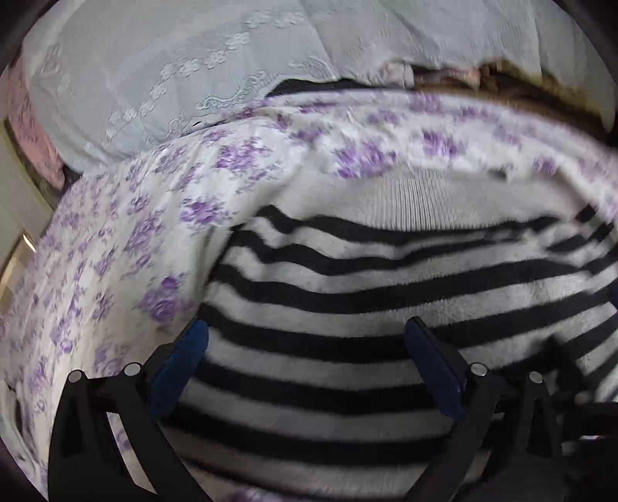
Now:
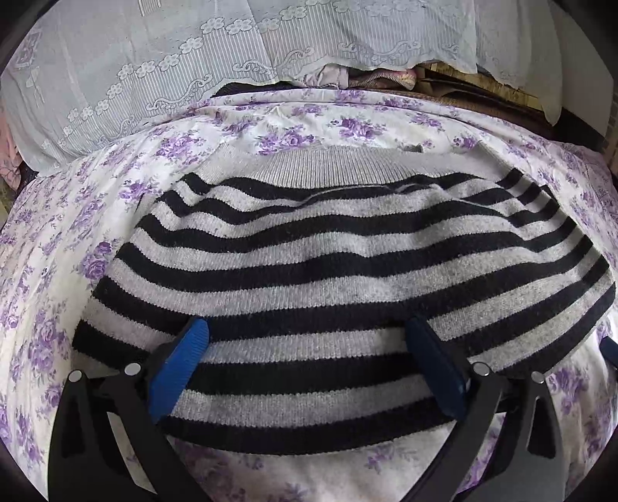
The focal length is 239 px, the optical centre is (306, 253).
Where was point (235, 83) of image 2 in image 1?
[293, 80]
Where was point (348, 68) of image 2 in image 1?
[413, 65]
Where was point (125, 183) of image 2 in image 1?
[185, 202]
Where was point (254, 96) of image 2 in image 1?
[319, 97]
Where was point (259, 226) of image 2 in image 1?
[358, 283]
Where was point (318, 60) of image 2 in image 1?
[381, 56]
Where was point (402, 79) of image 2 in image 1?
[468, 78]
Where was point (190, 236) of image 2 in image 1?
[278, 290]
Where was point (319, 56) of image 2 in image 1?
[382, 52]
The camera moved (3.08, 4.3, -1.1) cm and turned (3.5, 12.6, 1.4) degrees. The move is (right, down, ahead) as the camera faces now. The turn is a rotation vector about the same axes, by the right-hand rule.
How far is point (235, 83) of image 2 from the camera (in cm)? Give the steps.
Match in image 1: (293, 80)
Lens distortion: too large to triangulate
Depth by eye ≈ 39.1 cm
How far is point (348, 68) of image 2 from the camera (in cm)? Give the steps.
Match in image 1: (413, 65)
Lens distortion: too large to triangulate
Depth by eye ≈ 37.1 cm
